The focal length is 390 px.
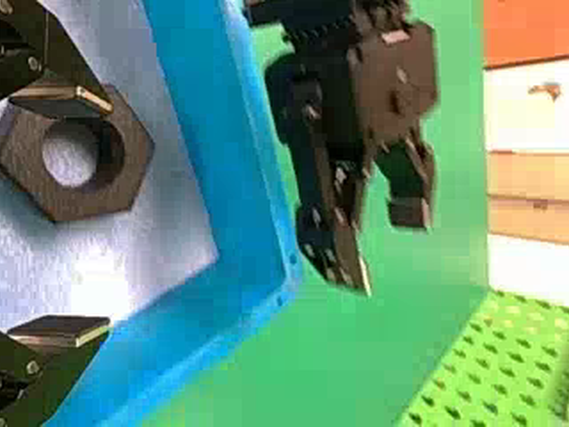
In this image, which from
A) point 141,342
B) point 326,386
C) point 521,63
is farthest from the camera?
point 521,63

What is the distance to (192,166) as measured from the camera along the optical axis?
35.2cm

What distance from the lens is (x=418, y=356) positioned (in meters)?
0.760

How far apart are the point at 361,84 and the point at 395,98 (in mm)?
24

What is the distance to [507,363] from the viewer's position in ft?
2.607

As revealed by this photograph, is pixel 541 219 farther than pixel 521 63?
No

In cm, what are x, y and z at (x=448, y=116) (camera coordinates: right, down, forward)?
(31.6, -18.6, 74.1)

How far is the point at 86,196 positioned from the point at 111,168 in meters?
0.035

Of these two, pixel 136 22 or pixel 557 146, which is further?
pixel 557 146

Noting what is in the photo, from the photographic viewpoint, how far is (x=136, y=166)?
0.277 m

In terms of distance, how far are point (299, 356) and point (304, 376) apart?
0.035 meters

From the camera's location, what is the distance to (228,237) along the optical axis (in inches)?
14.22

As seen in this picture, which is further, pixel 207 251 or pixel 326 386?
pixel 326 386

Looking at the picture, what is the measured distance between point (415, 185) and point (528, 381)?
725mm

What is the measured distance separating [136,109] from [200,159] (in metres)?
0.066

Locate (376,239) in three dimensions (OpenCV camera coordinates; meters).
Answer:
(0.145, 0.041, 0.610)

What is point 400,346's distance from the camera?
0.705m

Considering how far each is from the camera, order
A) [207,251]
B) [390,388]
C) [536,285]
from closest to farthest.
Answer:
[207,251] < [390,388] < [536,285]

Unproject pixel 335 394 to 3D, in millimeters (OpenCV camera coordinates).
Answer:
(77, 275, 581)

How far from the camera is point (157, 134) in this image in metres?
0.326

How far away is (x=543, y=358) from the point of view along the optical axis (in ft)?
2.588

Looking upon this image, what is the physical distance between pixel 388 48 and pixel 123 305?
0.278 meters

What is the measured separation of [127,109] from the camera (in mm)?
270
